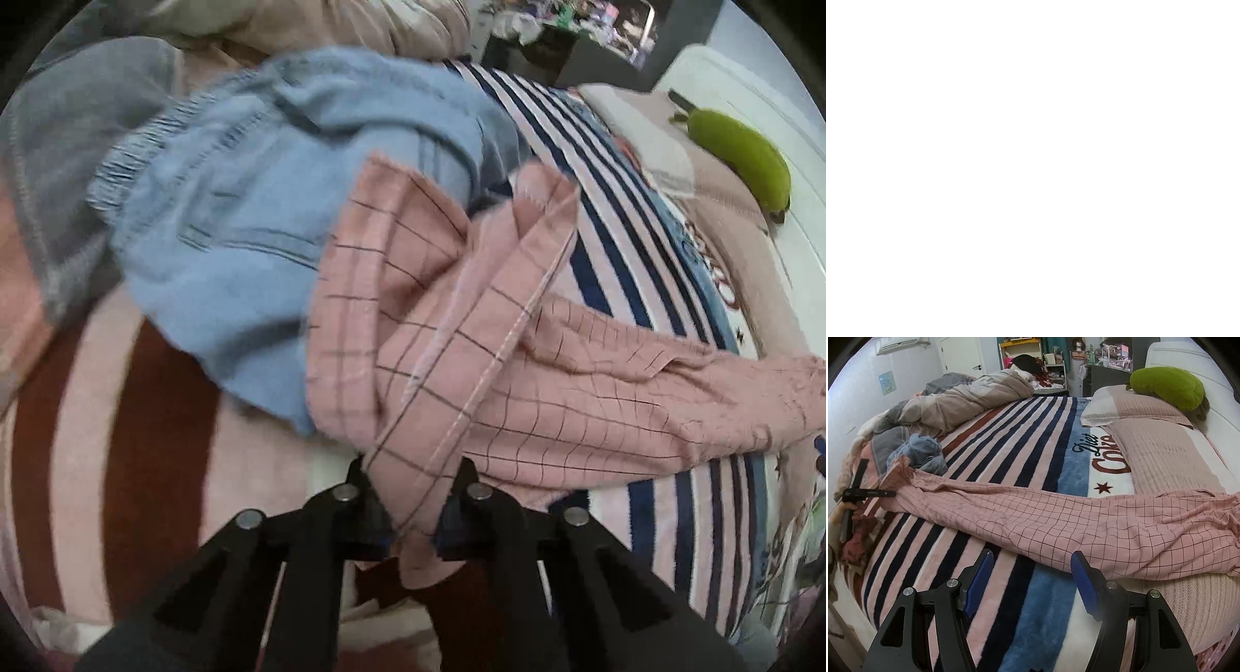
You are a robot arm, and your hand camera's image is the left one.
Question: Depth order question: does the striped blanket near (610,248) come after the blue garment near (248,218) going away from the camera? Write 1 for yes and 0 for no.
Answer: 1

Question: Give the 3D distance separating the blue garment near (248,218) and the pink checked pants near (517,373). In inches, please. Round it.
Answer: In the real scene, the blue garment near (248,218) and the pink checked pants near (517,373) are separated by 6 in, point to point.

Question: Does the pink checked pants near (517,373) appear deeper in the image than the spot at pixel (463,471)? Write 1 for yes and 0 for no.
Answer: 1

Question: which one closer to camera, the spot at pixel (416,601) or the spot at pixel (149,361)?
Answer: Weighing the spot at pixel (416,601) against the spot at pixel (149,361) for camera distance, the nearer is the spot at pixel (416,601).

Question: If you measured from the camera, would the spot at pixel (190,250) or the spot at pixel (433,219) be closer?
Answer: For the spot at pixel (190,250) versus the spot at pixel (433,219), closer to the camera is the spot at pixel (433,219).

